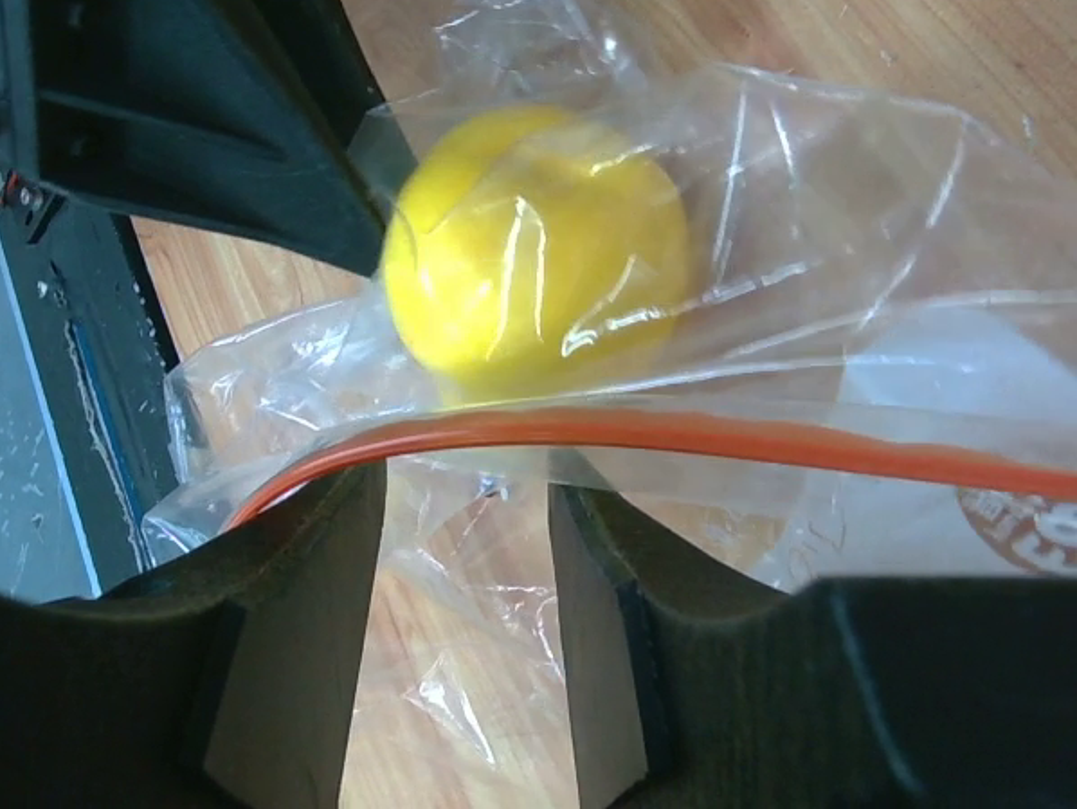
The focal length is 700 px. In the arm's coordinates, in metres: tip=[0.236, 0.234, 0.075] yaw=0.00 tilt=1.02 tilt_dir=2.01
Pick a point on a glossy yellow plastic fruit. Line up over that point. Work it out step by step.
Glossy yellow plastic fruit: at (539, 269)
Where the gripper would land: (601, 442)
Error right in the picture ≈ 0.018 m, after correcting for the viewing angle (in raw pixels, the point is left of the landing spot)
Error up in the picture ≈ 0.040 m
Picture right, in the arm's axes = (cos(yaw), sin(yaw)) = (cos(0.00), sin(0.00)) = (1.000, 0.000)
Picture up, in the arm's axes = (-sin(yaw), cos(yaw)) = (0.000, 1.000)
Move = error right · picture right + error up · picture up = 0.018 · (1.000, 0.000) + 0.040 · (0.000, 1.000) = (0.018, 0.040) m
Target = tip + move = (0.236, 0.234) + (0.018, 0.040) = (0.254, 0.274) m
Length of the move = √(0.018² + 0.040²) = 0.044 m
Lined up to begin with (within 0.02 m)? 0.044 ≥ 0.02, so no
